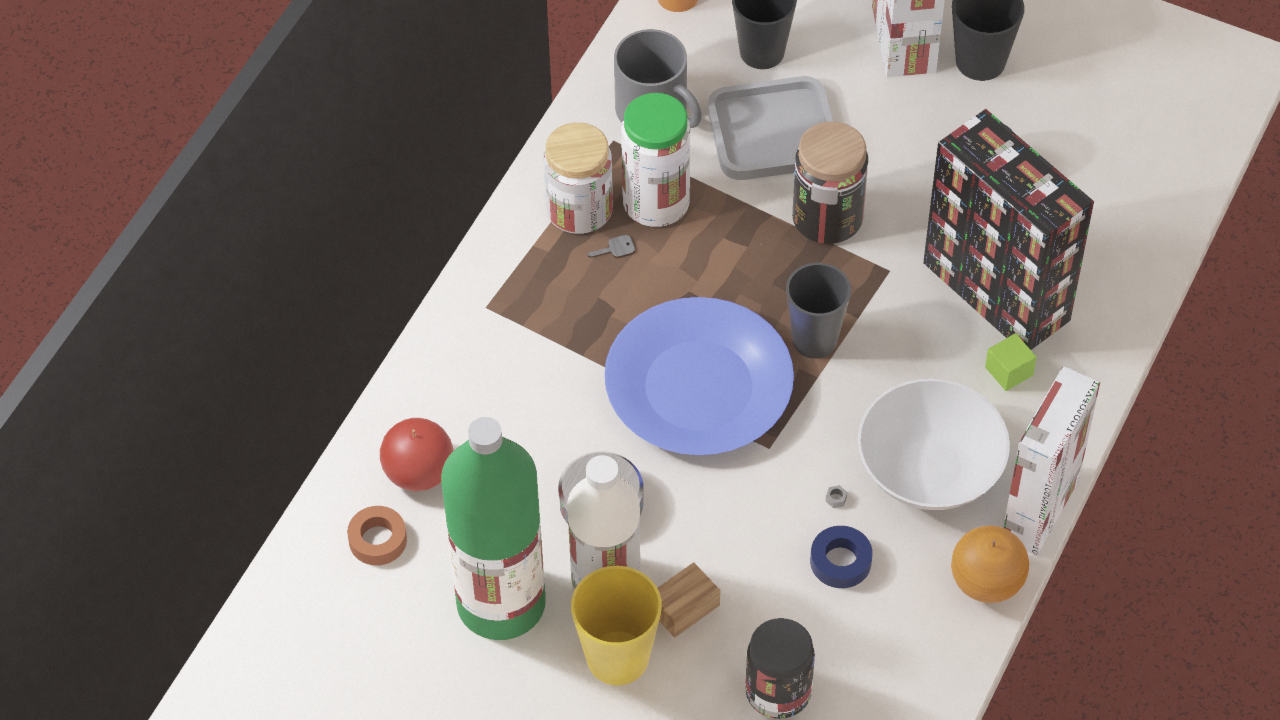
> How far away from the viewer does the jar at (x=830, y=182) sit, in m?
3.07
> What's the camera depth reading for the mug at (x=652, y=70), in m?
3.27
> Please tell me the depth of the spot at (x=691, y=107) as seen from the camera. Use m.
3.18
